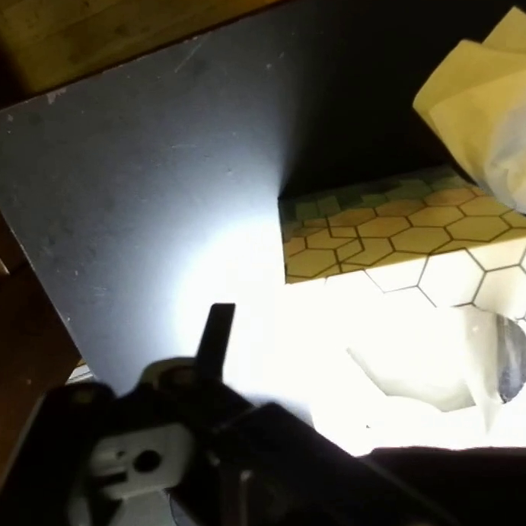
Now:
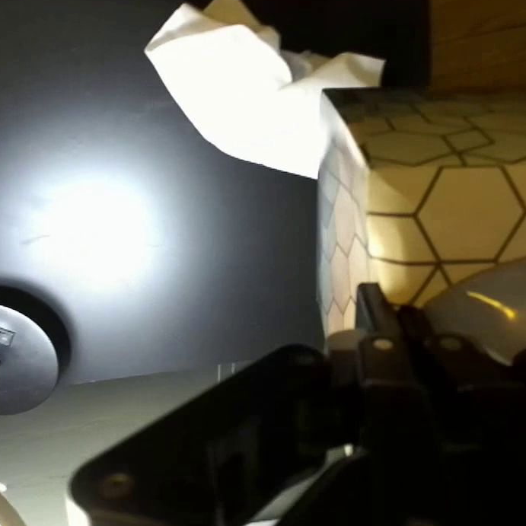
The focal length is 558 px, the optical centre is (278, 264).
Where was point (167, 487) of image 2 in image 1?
on the gripper
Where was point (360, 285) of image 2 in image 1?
moved
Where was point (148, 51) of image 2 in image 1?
[420, 108]
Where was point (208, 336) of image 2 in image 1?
hidden
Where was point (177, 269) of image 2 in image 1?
hidden
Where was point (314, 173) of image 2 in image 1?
out of view
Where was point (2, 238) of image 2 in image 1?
[241, 357]
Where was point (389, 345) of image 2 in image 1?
on the gripper
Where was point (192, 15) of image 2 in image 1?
[480, 52]
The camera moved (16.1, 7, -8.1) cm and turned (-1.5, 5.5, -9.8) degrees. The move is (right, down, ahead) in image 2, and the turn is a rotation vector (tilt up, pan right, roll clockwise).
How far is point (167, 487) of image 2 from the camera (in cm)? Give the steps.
Same point in image 1: it moves with the camera, so can't triangulate
Depth ≈ 8.6 cm
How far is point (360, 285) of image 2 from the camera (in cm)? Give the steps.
Same point in image 1: it moved, so can't triangulate
Depth ≈ 16.6 cm
